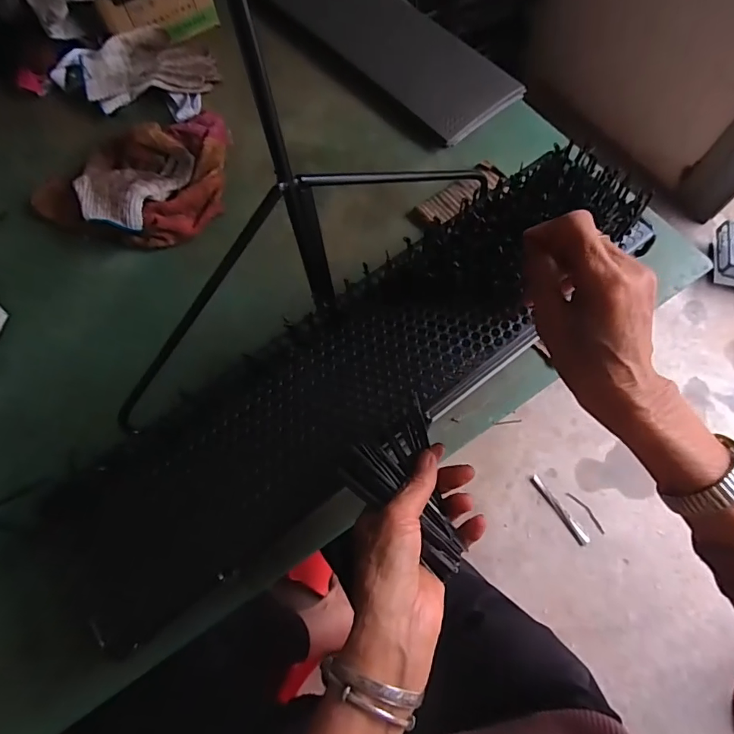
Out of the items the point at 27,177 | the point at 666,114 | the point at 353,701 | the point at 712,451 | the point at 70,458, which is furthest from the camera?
the point at 666,114

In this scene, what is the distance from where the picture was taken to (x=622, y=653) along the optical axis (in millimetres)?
947

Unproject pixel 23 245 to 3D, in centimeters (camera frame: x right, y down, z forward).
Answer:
(-42.4, -15.0, 56.1)

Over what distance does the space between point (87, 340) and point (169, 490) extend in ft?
0.81

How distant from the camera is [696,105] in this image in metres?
1.23

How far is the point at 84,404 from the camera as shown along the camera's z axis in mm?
511

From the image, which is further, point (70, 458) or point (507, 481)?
point (507, 481)

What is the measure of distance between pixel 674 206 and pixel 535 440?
850 millimetres

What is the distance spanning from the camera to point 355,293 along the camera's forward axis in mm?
433

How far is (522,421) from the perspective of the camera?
109.1 centimetres

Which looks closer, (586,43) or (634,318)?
(634,318)

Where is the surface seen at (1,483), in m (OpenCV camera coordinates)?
(-0.377, 0.120, 0.468)

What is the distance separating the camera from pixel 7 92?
0.66 metres

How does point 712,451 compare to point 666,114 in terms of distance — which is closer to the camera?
point 712,451

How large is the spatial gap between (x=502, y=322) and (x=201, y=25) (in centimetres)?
67.3

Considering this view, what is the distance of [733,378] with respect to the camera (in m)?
1.11

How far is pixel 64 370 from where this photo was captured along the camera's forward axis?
1.668 ft

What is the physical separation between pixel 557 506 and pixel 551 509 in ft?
0.05

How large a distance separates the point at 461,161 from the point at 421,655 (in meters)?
0.57

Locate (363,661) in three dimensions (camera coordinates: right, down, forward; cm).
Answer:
(-0.2, 16.7, 25.8)

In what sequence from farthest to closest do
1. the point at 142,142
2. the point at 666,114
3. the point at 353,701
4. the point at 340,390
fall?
the point at 666,114 → the point at 142,142 → the point at 340,390 → the point at 353,701

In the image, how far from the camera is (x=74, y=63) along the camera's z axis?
2.147 feet

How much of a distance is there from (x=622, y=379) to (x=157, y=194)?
0.54 metres
